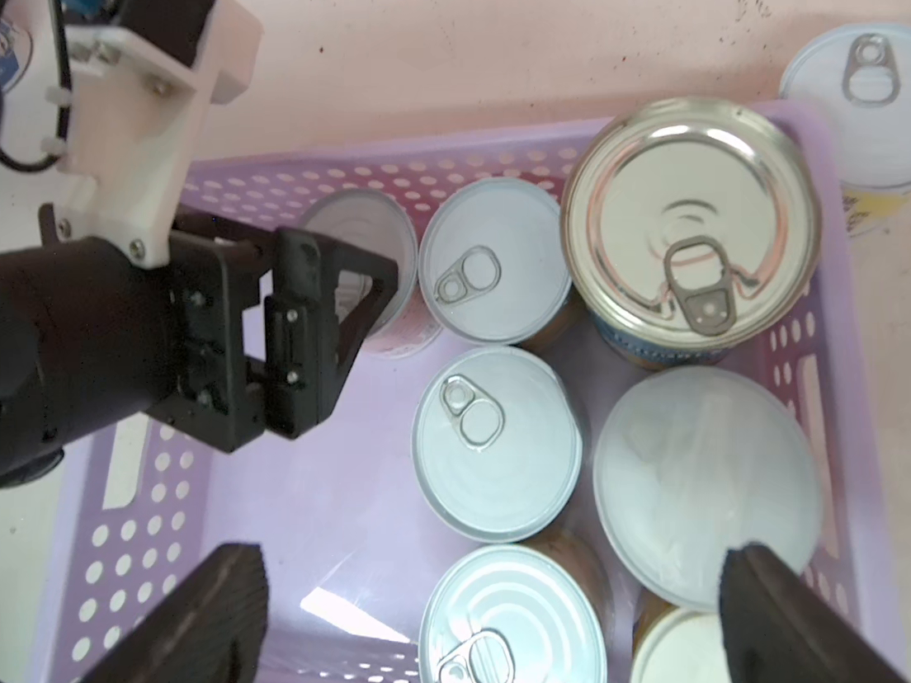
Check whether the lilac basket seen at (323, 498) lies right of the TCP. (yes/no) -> no
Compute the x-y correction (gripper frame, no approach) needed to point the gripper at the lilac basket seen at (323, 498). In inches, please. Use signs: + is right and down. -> [-4.1, 6.5]
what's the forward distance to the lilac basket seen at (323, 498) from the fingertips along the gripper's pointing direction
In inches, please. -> 6.4
